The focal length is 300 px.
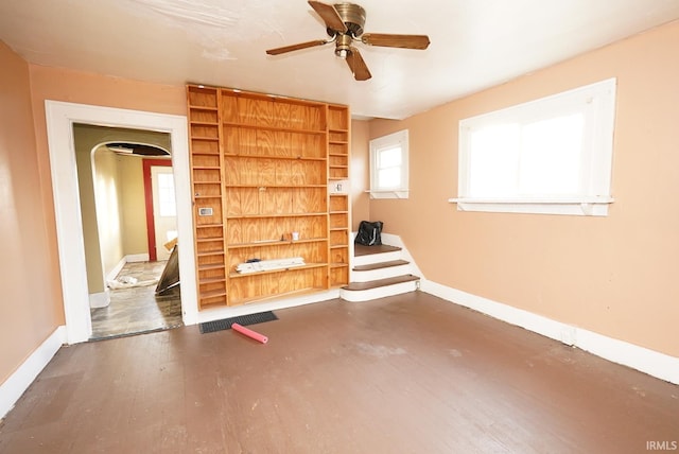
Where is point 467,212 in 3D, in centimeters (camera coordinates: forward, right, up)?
(365, 158, 18)

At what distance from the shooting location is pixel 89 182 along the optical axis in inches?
150

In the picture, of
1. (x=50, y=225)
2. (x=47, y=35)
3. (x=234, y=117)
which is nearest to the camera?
(x=47, y=35)

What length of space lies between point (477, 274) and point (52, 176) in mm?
4474

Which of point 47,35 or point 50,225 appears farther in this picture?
point 50,225

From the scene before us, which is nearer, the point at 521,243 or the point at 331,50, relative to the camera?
the point at 331,50

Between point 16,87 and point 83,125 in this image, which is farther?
point 83,125

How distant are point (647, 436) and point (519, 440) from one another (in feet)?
2.42

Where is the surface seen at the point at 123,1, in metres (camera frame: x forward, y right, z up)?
(1.73, -1.26, 1.32)

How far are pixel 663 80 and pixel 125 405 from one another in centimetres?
435

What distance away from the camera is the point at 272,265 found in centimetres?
368

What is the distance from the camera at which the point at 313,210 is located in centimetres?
398

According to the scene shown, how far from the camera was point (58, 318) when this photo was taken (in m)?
2.79

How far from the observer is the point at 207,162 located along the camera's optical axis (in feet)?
10.9

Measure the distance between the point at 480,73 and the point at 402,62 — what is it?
2.77ft

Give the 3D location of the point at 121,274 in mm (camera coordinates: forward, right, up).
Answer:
(5617, -4137, -896)

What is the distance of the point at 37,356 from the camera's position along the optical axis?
7.74 ft

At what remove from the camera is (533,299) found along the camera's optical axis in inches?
118

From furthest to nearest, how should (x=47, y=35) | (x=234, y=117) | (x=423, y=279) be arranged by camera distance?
1. (x=423, y=279)
2. (x=234, y=117)
3. (x=47, y=35)

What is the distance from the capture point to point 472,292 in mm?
3629

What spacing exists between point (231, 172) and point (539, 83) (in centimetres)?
331

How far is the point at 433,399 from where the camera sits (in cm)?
202

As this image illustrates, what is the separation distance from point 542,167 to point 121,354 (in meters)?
4.28
